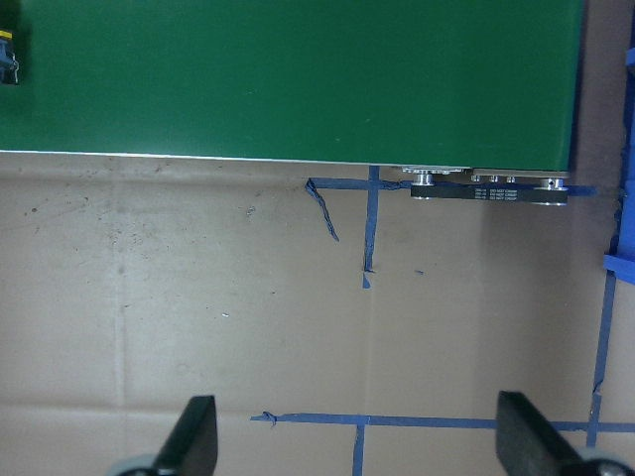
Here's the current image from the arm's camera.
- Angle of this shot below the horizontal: 83°
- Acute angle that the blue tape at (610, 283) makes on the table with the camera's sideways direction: 88°
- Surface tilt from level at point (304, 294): 0°
